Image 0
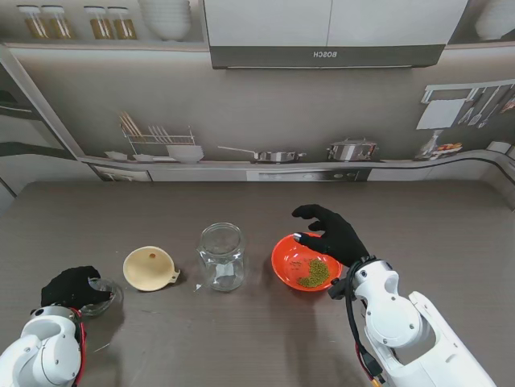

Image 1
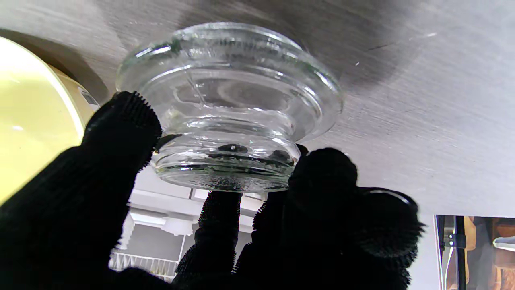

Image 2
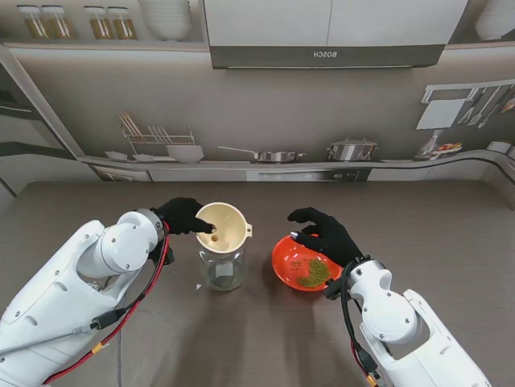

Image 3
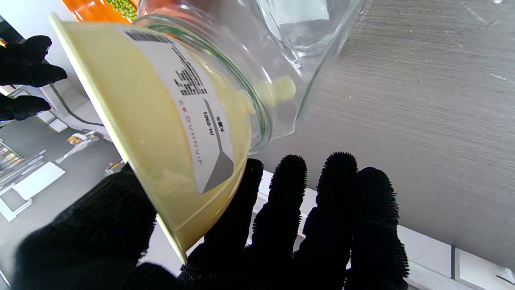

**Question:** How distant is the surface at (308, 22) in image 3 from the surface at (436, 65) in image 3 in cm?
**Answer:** Looks like 10.8 centimeters.

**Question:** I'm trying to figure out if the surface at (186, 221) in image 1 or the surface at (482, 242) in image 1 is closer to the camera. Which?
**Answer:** That's the surface at (186, 221) in image 1.

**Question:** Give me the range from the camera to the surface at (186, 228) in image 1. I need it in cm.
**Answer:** 47.0 centimeters or so.

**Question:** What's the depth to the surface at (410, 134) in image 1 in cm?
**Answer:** 13.6 centimeters from the camera.

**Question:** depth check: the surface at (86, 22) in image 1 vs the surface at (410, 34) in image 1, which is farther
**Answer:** That would be the surface at (86, 22) in image 1.

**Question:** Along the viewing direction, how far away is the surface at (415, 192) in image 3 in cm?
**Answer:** About 30.6 centimeters.

